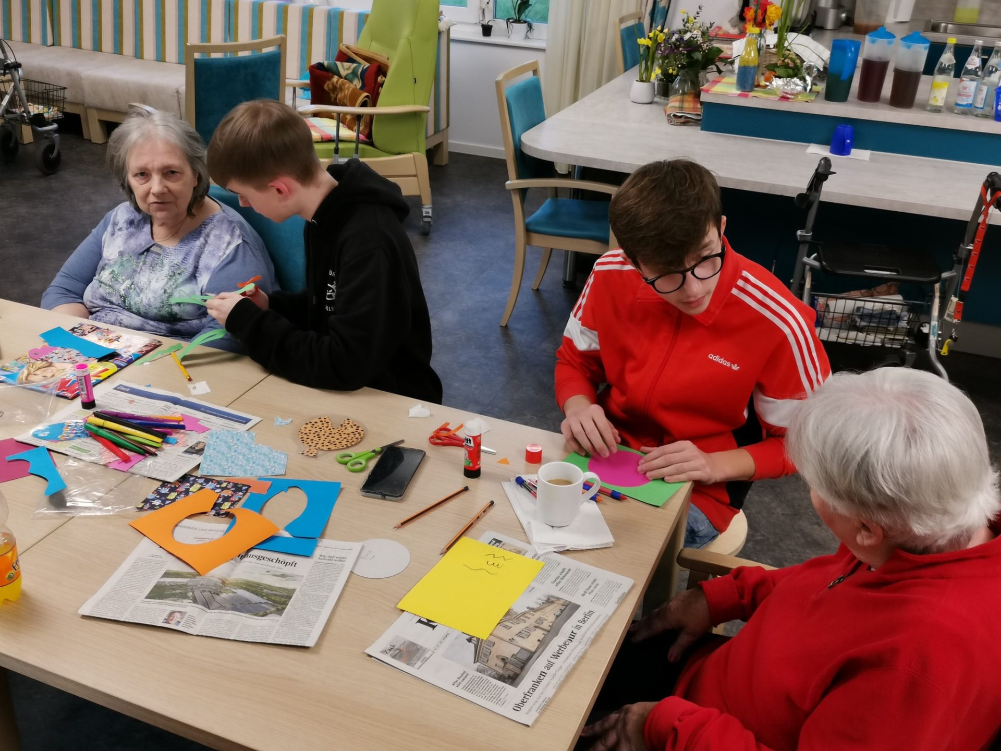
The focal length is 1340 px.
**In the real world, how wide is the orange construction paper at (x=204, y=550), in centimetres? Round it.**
13

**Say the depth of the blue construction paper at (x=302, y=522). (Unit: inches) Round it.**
83

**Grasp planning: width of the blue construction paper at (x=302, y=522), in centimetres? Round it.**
17

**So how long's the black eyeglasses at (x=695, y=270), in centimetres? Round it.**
13

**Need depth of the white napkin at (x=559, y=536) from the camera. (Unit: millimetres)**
2111

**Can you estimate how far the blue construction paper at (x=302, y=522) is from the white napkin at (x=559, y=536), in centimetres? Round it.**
41

